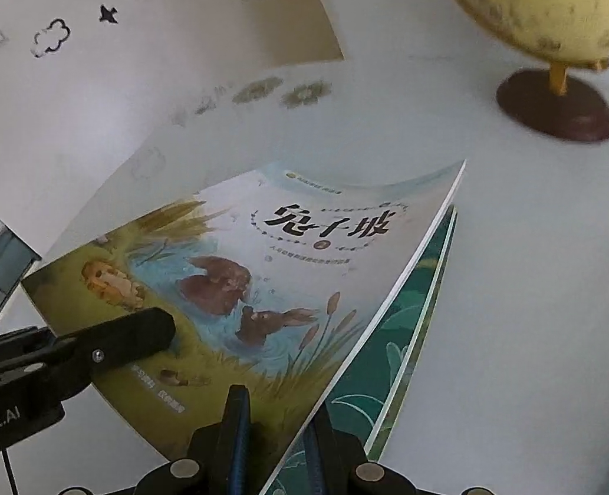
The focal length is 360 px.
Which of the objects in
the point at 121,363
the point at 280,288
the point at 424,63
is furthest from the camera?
the point at 424,63

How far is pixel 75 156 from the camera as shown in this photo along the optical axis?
1.185 m

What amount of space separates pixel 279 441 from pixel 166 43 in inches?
66.63

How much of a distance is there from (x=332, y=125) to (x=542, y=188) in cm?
22.7

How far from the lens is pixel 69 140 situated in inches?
45.11

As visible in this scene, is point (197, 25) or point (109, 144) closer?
point (109, 144)

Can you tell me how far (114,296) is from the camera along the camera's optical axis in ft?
0.504

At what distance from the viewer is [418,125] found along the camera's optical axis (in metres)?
0.339

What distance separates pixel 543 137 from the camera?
0.908 feet

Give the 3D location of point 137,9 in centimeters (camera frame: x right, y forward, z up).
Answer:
(-65.7, 118.8, 105.1)

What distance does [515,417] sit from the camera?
150mm

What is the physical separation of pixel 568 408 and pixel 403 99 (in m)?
0.347

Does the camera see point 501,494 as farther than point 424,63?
No

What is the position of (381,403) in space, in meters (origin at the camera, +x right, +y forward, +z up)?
(0.040, 0.169, -0.078)

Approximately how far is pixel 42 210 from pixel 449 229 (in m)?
1.411

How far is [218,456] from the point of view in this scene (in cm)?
7.7

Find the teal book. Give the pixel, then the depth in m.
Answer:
(391, 361), 0.184 m

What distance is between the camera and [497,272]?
0.209m
